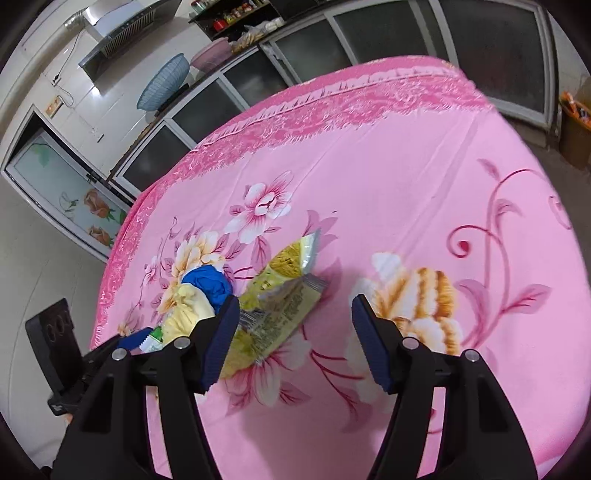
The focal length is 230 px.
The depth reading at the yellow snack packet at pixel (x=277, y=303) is fifteen centimetres.
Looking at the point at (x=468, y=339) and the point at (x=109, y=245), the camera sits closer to the point at (x=468, y=339).
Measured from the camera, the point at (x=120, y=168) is one hundred five centimetres away.
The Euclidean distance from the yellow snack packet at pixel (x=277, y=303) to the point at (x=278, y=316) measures one centimetre.
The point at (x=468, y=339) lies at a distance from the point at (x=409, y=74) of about thirty-nine centimetres.
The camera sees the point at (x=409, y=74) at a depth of twenty-seven centimetres.
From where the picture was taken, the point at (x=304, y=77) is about one hundred thirty-three centimetres away.
